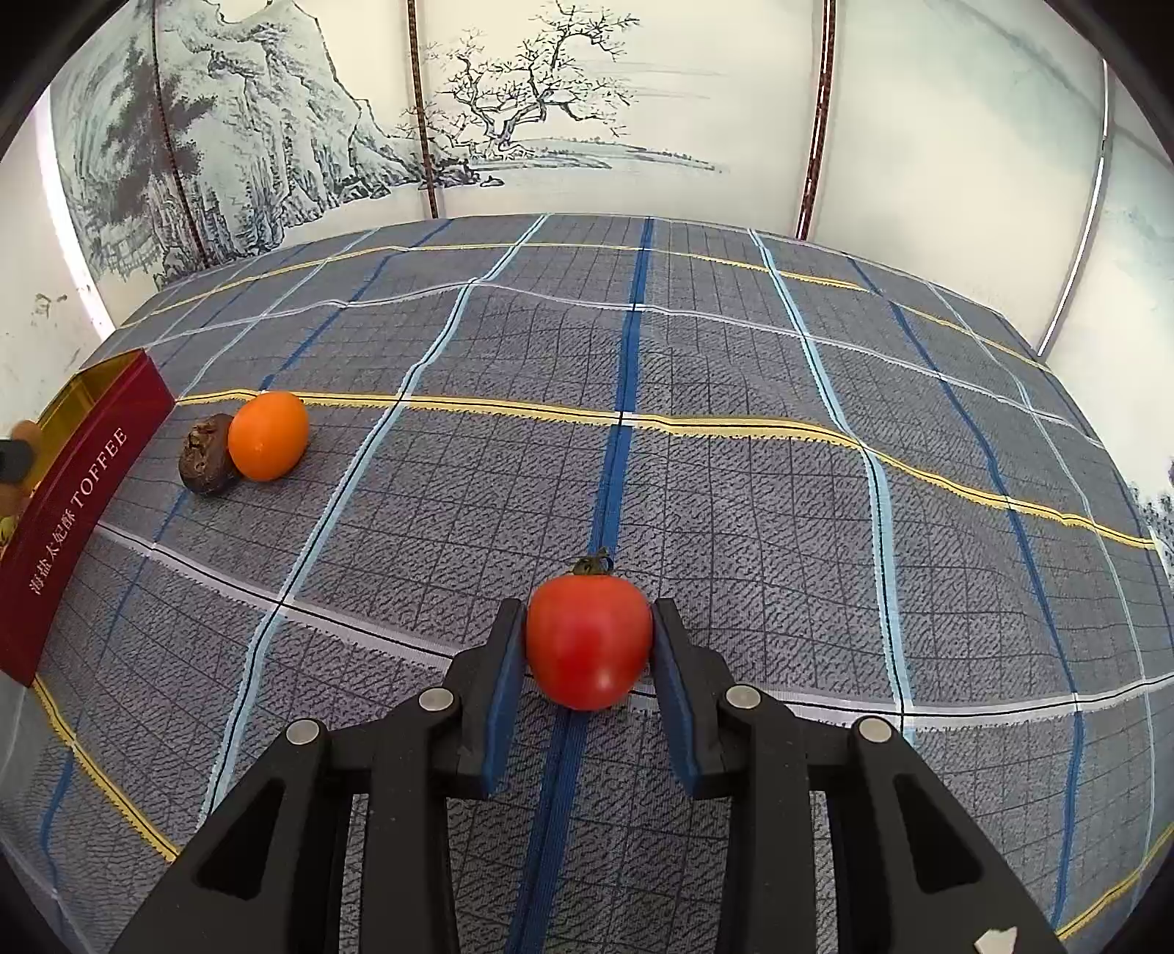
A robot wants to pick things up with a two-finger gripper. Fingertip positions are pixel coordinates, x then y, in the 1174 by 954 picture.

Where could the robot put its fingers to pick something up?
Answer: [[233, 506], [319, 401]]

